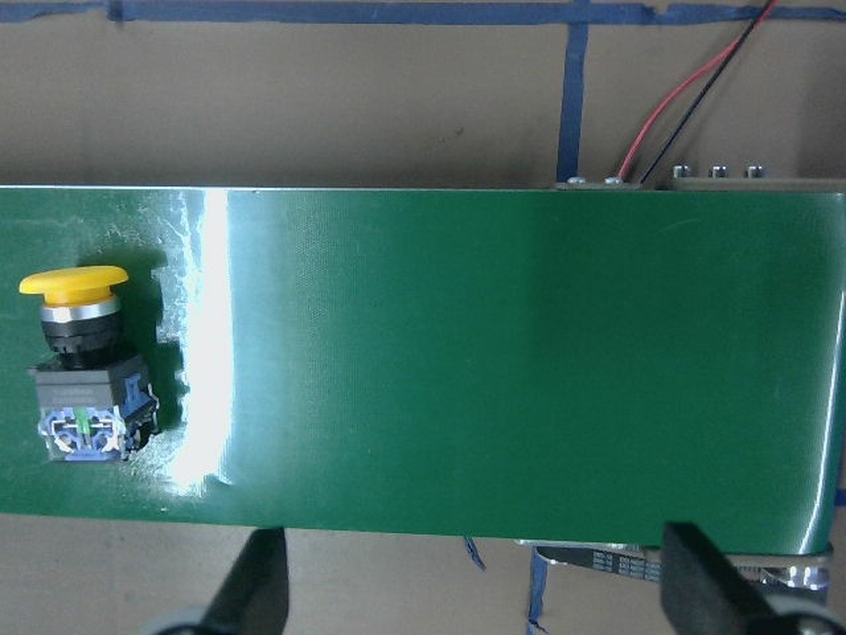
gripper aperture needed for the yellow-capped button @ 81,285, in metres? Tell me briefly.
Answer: In reality, the yellow-capped button @ 81,285 is 0.015 m wide.
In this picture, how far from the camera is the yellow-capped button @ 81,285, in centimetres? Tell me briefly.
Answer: From the viewpoint of this photo, the yellow-capped button @ 81,285 is 24.8 cm away.
